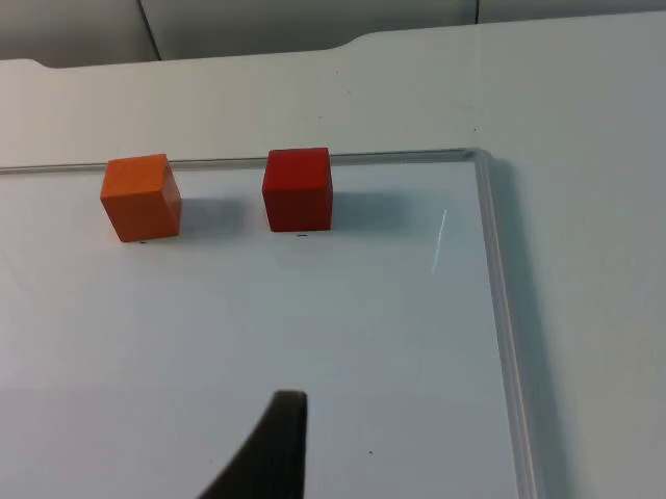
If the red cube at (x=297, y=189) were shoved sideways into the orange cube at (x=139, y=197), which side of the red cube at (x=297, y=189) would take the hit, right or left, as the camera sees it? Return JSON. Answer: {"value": "left"}
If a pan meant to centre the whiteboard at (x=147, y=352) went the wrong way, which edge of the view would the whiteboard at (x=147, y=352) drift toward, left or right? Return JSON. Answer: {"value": "left"}
